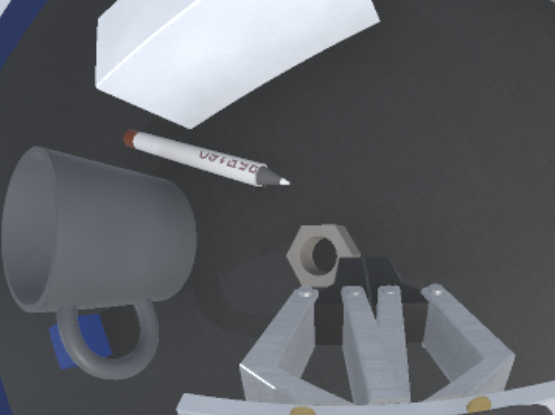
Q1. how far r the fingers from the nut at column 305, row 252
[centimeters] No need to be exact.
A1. 3 centimeters.

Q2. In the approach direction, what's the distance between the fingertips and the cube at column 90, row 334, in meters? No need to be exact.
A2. 0.03 meters.

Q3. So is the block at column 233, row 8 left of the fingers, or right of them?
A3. Left.

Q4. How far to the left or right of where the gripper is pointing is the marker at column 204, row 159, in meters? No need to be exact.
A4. Left by 0.08 meters.

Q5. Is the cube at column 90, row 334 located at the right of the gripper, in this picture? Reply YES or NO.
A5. NO.

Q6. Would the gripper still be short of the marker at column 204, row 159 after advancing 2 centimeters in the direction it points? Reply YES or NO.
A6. YES.

